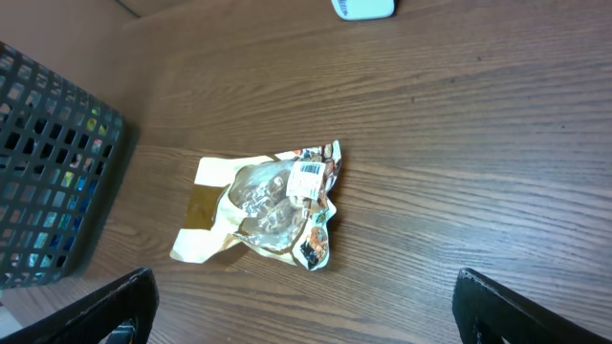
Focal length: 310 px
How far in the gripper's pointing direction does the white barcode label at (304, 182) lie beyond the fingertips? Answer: Roughly 0.252 metres ahead of the tips.
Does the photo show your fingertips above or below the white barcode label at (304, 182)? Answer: The fingertips appear below the white barcode label at (304, 182) in the photo.
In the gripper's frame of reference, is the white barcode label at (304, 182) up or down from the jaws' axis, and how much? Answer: Move 0.091 metres down.
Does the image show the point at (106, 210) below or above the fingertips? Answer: The point at (106, 210) appears above the fingertips in the image.
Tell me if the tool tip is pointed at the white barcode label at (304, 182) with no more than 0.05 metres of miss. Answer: No.
